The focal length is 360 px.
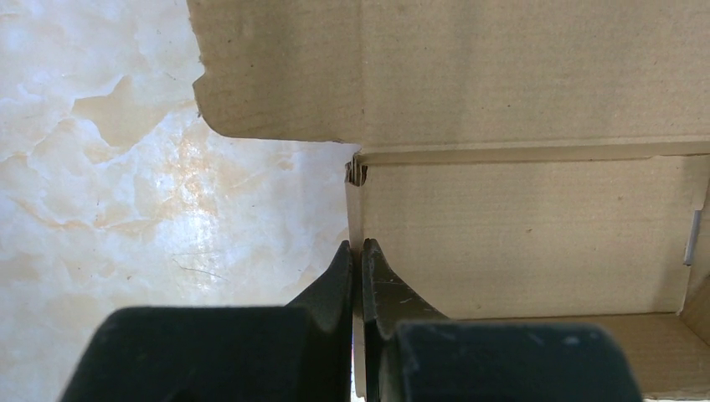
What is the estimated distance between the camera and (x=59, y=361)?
19.5 cm

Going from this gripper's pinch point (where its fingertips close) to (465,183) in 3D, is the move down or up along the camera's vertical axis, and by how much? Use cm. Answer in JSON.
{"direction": "up", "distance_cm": 2.8}

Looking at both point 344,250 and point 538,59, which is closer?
point 344,250

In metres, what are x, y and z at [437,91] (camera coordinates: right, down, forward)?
(0.032, -0.046, 0.151)

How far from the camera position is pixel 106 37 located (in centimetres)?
16.0

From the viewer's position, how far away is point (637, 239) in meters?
0.185

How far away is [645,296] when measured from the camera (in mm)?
192

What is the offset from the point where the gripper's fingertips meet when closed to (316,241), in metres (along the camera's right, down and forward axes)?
(-0.022, 0.001, 0.036)

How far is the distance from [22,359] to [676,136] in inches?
13.66

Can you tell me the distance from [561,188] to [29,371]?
298mm

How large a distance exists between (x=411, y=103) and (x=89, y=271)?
18.2cm

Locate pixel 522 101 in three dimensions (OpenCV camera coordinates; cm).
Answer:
(6.9, -4.2, 15.4)

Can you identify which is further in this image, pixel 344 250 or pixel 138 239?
pixel 138 239

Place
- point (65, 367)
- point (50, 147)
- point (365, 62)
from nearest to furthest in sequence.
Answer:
point (365, 62)
point (50, 147)
point (65, 367)

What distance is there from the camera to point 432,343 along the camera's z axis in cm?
3.2

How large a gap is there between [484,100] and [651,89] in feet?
0.240

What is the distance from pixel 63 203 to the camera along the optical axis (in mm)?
176

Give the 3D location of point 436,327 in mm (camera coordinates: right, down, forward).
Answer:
(7, 12, 33)

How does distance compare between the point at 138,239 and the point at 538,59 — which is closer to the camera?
the point at 538,59

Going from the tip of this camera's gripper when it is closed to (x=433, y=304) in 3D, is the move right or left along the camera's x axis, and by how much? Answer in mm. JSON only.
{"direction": "right", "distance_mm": 38}

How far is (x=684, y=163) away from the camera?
176mm

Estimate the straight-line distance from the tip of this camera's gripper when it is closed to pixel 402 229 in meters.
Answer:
0.039

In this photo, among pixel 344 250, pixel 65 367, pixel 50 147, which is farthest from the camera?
pixel 65 367

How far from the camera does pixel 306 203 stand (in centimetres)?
18.0

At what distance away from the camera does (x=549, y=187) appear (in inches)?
6.99

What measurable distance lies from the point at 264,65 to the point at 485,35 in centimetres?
8.9

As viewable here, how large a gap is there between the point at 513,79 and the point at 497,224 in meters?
0.070
